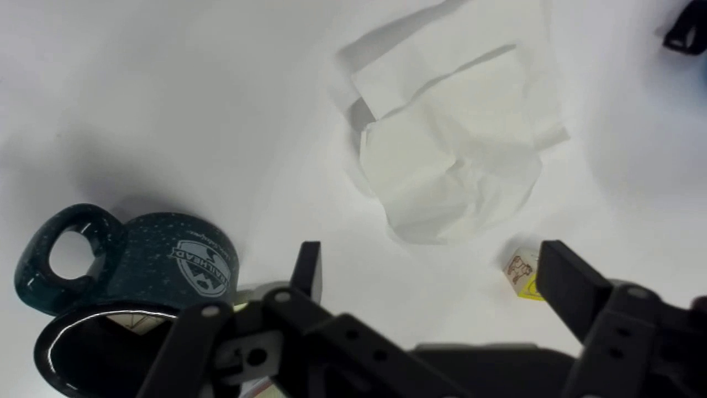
additional distance the spot at x=641, y=45 beyond the spot at x=245, y=352:
16 centimeters
further back: the spot at x=638, y=80 or the spot at x=267, y=61:
The spot at x=638, y=80
the spot at x=332, y=26 observed depth:
24 centimeters
distance the spot at x=267, y=61 to the spot at x=317, y=222:
12 centimeters
the spot at x=317, y=222 distance from lens:
31 centimeters
